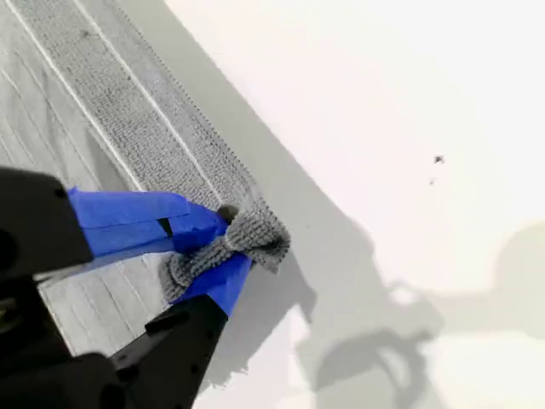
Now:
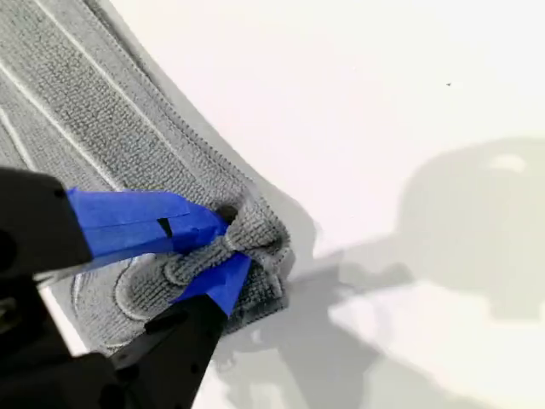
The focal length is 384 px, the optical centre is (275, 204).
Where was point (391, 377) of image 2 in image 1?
out of view
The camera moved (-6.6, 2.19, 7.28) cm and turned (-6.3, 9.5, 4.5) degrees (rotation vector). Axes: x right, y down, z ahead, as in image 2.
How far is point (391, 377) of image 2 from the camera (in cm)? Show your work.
In image 1: out of view, so can't triangulate
Estimated depth ≈ 16.5 cm
